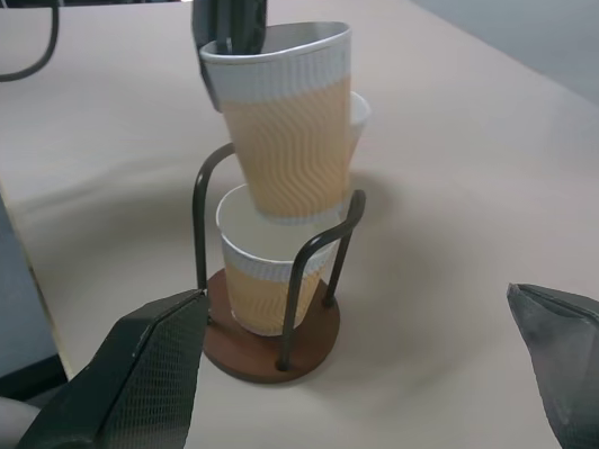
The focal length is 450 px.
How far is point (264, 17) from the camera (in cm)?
21.2
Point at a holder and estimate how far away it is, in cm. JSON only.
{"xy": [253, 358], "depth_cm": 29.1}
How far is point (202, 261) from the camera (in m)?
0.264
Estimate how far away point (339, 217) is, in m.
0.254
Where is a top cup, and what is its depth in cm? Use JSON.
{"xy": [284, 96], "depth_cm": 18.8}
